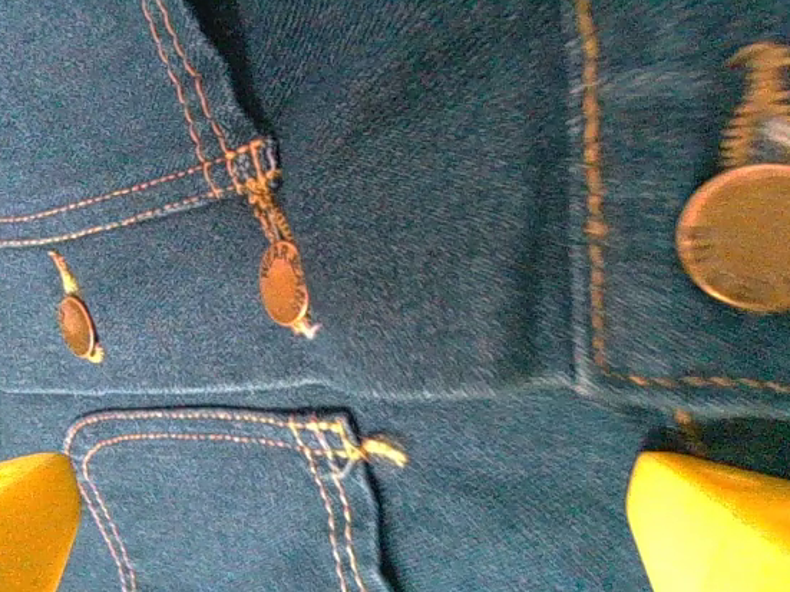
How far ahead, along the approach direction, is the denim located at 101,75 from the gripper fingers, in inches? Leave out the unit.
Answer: 2.2
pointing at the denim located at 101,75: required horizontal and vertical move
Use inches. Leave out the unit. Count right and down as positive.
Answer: [-2.1, -2.3]
